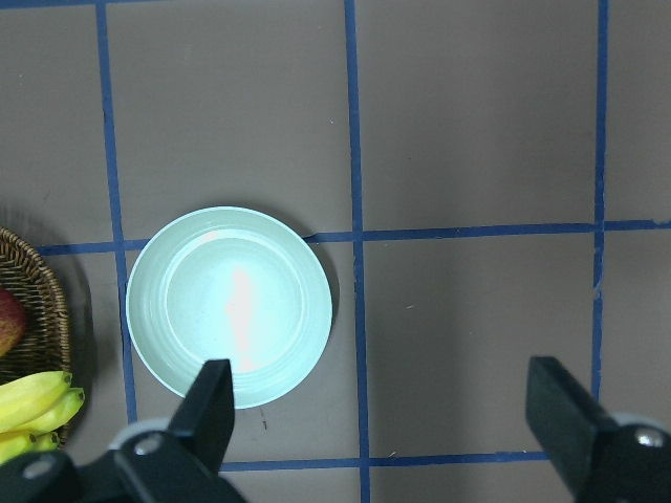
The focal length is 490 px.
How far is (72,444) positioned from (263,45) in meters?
0.455

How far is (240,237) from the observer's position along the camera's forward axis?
48.4 cm

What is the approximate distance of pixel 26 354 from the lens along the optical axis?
1.624 feet

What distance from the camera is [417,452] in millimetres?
512

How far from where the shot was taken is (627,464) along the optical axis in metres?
0.091

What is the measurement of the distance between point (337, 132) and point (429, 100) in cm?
9.5

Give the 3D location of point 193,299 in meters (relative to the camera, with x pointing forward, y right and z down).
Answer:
(0.492, -0.151, 0.050)

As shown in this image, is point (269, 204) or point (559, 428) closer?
point (559, 428)

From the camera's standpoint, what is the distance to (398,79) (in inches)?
18.70

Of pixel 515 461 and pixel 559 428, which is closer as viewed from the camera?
pixel 559 428

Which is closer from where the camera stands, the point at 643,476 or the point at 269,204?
the point at 643,476

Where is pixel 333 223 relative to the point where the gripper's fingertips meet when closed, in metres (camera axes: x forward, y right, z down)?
(0.330, -0.022, -0.065)

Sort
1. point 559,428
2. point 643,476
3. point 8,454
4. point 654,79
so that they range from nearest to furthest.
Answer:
1. point 643,476
2. point 559,428
3. point 8,454
4. point 654,79

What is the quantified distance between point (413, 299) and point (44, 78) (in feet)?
1.390

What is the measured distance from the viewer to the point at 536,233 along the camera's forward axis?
488 millimetres

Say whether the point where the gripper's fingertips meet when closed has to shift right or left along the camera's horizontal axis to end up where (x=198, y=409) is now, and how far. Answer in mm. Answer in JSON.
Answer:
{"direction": "left", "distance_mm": 46}

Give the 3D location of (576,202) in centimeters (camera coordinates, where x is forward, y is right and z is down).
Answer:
(48.5, 23.0, -4.7)

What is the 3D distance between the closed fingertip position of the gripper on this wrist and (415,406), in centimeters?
37.4

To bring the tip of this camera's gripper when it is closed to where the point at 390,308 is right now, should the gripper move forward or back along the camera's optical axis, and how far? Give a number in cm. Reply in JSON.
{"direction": "forward", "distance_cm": 33.8}

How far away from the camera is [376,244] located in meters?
0.491

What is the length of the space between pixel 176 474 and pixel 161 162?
17.41 inches

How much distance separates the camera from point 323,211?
1.602ft

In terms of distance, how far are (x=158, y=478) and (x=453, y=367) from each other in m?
0.447

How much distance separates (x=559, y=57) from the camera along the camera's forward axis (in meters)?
0.472

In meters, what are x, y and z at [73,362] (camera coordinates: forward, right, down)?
(0.505, -0.279, 0.116)

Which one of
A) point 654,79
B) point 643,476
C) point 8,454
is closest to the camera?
point 643,476

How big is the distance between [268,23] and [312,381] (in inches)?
14.09
